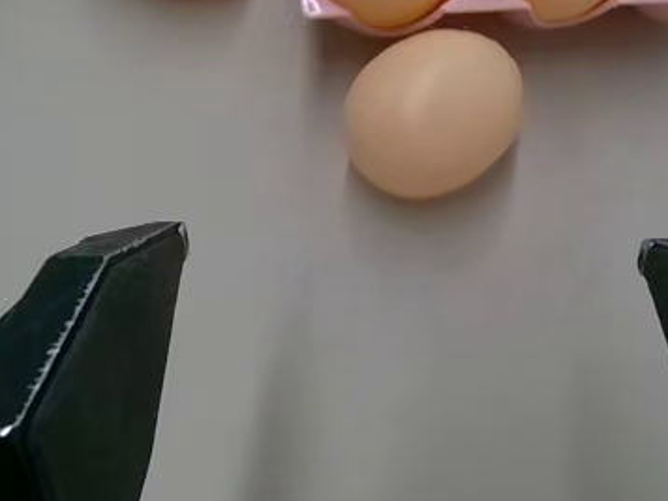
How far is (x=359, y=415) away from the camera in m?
0.174

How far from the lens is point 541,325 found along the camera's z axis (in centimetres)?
18.2

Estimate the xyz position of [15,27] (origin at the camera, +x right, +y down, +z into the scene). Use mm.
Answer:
(-89, -62, 206)

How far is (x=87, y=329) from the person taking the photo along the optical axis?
0.222 feet

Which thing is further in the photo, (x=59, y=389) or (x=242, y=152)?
(x=242, y=152)

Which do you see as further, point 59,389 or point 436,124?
point 436,124

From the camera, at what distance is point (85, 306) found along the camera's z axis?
0.226 feet

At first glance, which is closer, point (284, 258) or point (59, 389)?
point (59, 389)

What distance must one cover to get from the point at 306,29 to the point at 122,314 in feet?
0.496

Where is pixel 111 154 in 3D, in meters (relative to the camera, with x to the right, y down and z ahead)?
(-0.058, -0.025, 0.194)

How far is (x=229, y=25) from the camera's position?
8.21 inches

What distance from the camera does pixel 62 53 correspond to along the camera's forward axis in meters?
0.204

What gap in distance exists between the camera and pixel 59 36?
0.673 ft

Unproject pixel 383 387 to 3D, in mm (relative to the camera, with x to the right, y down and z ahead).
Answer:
(12, 32, 177)

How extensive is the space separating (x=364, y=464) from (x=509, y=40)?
0.411ft

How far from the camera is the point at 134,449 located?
0.081 meters

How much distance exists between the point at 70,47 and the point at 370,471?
138 millimetres

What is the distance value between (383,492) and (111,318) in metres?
0.112

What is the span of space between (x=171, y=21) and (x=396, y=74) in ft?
0.239

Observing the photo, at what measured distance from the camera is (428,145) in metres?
0.171

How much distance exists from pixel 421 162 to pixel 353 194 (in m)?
0.026
